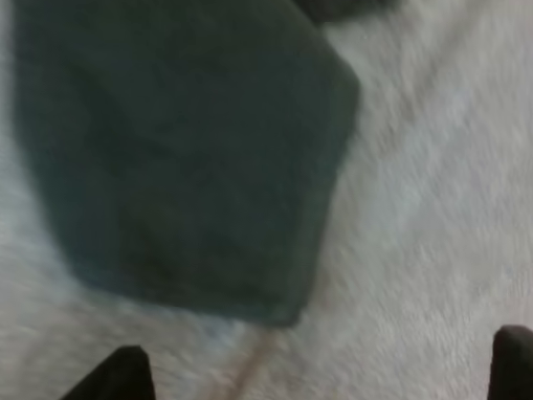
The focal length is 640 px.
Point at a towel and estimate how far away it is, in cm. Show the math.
Position in the image: (171, 129)
Opposite edges: (21, 149), (346, 149)
Span in pixels = 346 - 21 = 325 px
True span: about 12.6 cm
Depth = focal length * true span / span in pixels = 640 * 12.6 / 325 = 24.8 cm
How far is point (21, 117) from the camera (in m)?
0.248
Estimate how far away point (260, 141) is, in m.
0.255
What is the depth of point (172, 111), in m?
0.253
